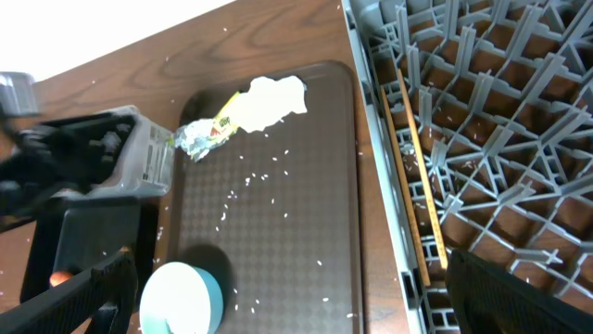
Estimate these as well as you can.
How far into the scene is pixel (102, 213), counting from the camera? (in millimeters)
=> 558 millimeters
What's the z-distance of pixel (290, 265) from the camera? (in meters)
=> 0.393 meters
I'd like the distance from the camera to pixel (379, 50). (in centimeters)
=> 40.6 centimeters
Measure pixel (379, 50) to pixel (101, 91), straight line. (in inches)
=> 23.6 inches
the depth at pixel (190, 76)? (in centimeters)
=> 56.0 centimeters
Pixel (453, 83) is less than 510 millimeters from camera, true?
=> Yes
